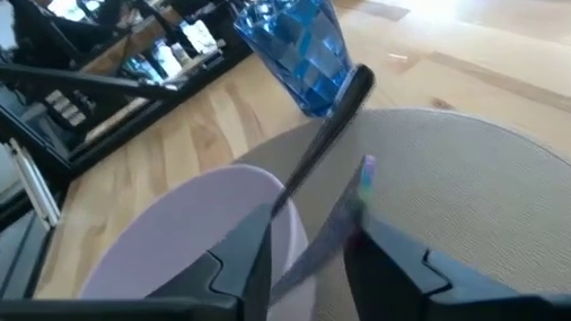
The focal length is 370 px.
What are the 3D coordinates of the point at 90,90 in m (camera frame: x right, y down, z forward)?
(-0.296, -0.105, 0.549)

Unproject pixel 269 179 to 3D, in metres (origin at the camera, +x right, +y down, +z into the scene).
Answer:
(-0.010, 0.011, 0.212)

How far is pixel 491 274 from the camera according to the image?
186 millimetres

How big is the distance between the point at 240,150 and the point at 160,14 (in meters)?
1.268

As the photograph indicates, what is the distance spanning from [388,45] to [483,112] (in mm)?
162

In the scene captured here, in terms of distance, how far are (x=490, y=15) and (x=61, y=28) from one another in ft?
5.593

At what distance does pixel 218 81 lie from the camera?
582mm

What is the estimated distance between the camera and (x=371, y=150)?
0.294 m

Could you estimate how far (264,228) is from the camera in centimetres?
8.6

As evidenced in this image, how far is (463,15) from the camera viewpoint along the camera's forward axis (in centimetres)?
36.5

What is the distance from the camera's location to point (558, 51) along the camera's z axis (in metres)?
0.270

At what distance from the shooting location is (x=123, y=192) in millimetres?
474

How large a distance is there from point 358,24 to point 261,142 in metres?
0.216

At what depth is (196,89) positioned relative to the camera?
0.594 metres

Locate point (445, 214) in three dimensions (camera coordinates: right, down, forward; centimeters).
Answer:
(9.6, 3.2, 22.2)

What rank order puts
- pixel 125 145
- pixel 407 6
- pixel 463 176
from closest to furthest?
pixel 463 176 < pixel 407 6 < pixel 125 145

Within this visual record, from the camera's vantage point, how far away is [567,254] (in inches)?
6.88

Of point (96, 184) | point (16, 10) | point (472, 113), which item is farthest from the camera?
point (16, 10)

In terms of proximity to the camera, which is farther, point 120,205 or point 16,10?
point 16,10

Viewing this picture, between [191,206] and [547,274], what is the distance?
204mm

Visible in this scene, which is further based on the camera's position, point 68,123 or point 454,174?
point 68,123

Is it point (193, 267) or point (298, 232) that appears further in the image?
point (298, 232)

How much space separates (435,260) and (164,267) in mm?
214
